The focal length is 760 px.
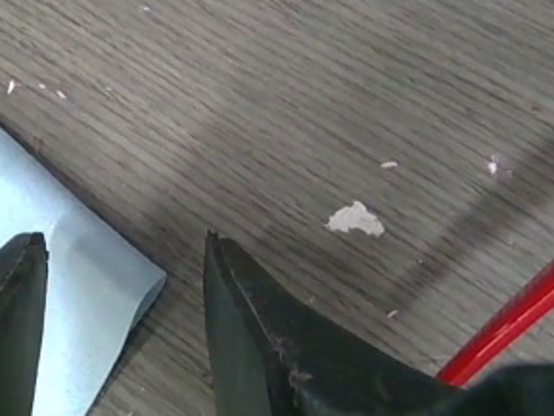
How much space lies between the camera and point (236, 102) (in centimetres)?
15.8

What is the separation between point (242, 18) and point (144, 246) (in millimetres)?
53

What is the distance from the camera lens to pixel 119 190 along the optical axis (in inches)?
6.45

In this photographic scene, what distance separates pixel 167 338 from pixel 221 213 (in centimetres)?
3.0

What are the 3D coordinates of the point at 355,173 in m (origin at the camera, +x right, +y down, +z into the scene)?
(0.015, -0.007, 0.155)

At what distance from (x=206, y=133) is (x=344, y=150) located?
0.029 meters

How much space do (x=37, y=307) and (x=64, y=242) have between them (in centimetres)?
3.4

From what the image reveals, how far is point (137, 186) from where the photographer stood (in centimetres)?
16.3

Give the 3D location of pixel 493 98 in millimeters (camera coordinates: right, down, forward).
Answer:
(40, -21, 149)

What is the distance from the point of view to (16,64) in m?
0.166

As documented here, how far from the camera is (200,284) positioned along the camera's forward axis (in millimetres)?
162

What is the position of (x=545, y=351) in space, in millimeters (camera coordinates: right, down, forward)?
(48, 26, 151)

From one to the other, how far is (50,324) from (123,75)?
0.058 m

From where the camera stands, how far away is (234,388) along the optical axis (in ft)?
0.338

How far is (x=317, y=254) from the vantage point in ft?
0.516

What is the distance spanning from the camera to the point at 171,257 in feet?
0.536

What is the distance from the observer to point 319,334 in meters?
0.097

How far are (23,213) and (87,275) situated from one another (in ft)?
0.069
